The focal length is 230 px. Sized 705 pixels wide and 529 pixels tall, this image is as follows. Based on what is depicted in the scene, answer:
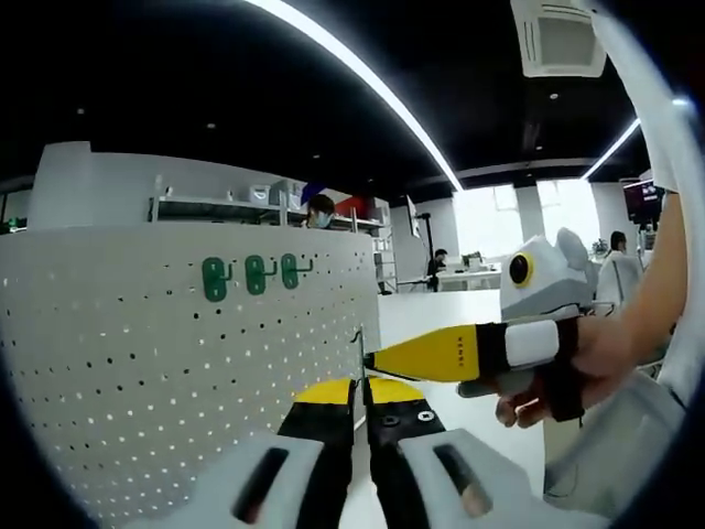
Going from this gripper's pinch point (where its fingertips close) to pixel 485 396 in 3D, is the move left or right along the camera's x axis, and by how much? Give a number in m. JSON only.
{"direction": "right", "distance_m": 0.291}

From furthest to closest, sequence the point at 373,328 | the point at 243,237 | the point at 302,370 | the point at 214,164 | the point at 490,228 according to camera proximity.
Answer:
the point at 490,228
the point at 214,164
the point at 373,328
the point at 302,370
the point at 243,237

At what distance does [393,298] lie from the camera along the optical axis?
1921mm

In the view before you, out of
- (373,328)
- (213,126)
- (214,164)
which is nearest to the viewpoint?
(373,328)

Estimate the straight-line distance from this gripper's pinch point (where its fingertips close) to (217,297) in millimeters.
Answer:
161

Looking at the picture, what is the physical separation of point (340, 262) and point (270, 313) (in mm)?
155

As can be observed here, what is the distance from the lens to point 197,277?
0.619 ft

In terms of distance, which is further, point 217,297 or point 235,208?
point 235,208

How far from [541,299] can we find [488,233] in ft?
18.425

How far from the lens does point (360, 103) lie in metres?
2.316

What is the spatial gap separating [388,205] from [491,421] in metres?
5.495

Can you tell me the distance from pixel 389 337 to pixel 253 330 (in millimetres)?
764

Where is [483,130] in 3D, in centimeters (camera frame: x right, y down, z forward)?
(211.8, -229.3, 293.4)

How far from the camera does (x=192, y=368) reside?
6.73 inches

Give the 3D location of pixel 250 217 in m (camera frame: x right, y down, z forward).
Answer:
(-1.359, -0.670, 2.774)

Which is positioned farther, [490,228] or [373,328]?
[490,228]

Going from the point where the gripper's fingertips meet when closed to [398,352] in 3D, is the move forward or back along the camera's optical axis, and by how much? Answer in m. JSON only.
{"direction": "back", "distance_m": 0.019}

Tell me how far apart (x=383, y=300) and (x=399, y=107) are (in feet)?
6.285

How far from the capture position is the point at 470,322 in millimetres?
961

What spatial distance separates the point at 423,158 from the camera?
3.959 metres

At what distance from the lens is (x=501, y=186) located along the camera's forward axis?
15.028 feet

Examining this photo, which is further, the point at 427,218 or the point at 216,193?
the point at 216,193

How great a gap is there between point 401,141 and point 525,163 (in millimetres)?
2813

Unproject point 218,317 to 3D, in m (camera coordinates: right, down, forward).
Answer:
(-0.138, 0.049, 0.204)

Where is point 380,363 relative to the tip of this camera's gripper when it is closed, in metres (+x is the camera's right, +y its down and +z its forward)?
(0.015, -0.004, -0.017)

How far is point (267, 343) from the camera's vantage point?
0.251 meters

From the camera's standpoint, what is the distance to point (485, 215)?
4820mm
